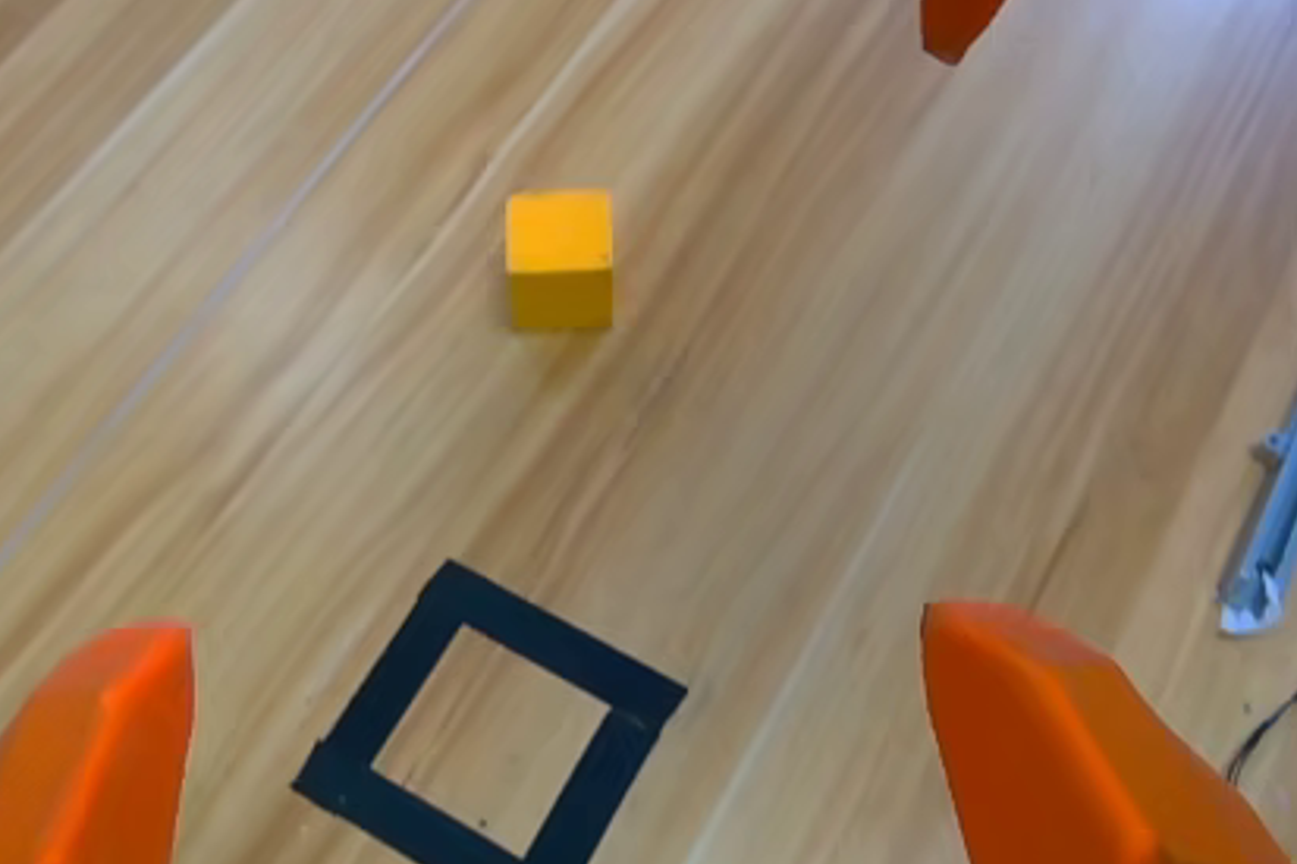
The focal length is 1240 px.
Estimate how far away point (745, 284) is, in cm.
50.2
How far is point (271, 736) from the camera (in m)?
0.442
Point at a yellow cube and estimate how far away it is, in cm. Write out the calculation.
Location: (560, 262)
Edge pixels: (560, 190), (560, 331)
Span in the image = 331 − 190 = 141 px
Actual span ≈ 5.4 cm
Distance = focal length × actual span ÷ span in the image = 1240 × 5.4 ÷ 141 = 47.5 cm
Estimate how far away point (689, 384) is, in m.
0.485
